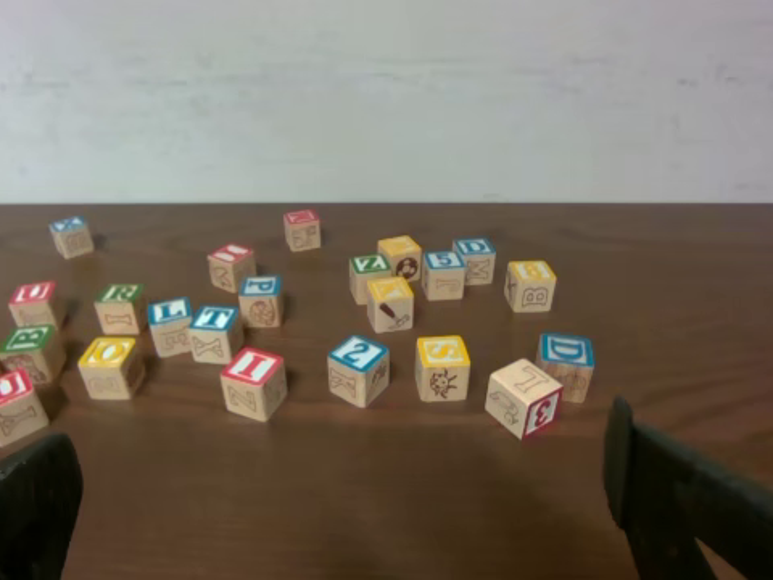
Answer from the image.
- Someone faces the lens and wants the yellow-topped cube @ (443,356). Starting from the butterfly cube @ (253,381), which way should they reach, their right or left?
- Left.
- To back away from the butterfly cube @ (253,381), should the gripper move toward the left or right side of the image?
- Right.
